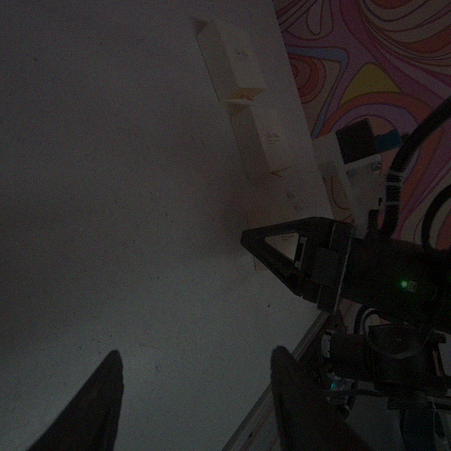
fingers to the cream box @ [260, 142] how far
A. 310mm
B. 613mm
A. 310mm
